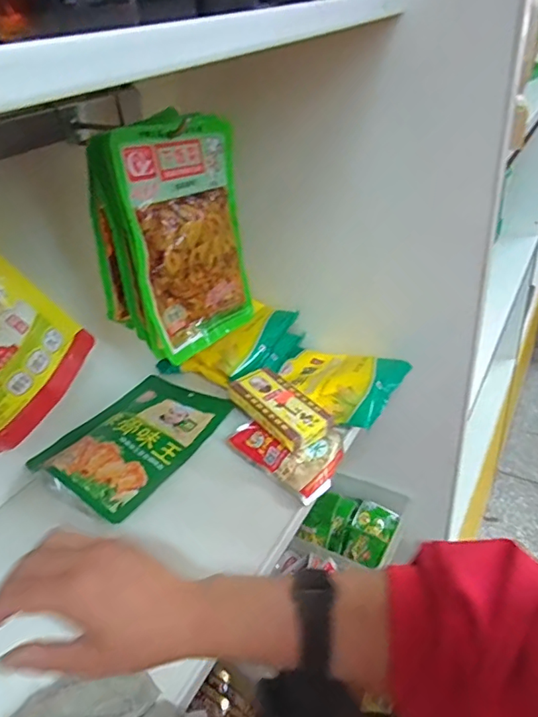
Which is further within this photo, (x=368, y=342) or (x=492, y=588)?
(x=368, y=342)

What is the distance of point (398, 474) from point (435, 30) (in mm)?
571

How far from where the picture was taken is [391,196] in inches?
23.17

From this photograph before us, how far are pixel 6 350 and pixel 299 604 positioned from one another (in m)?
0.296

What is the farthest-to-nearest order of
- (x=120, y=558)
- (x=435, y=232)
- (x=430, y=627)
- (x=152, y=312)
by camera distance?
1. (x=435, y=232)
2. (x=152, y=312)
3. (x=120, y=558)
4. (x=430, y=627)

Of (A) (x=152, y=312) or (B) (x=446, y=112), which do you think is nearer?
(A) (x=152, y=312)

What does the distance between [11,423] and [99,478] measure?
0.139 meters

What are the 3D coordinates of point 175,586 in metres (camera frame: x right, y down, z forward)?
(-0.061, 0.148, 0.330)

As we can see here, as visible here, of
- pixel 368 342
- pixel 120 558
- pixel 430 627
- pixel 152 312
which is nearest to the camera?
pixel 430 627

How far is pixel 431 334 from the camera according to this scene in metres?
0.647

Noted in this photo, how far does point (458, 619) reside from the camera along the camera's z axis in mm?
284

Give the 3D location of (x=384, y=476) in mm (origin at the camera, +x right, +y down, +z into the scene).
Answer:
(180, 184, 789)

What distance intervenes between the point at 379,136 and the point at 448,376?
307 mm

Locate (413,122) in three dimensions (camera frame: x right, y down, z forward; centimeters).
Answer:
(14.9, -24.5, 52.5)

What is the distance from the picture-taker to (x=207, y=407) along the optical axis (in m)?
0.662

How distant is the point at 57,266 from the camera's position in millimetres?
589

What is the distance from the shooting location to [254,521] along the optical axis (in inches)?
20.04

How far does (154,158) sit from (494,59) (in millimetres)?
310

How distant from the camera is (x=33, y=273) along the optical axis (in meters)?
0.575

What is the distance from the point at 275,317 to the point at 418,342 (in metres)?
0.191

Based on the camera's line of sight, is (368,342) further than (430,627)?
Yes

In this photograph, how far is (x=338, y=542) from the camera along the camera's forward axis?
0.814 meters

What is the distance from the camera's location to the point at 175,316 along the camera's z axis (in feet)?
1.536
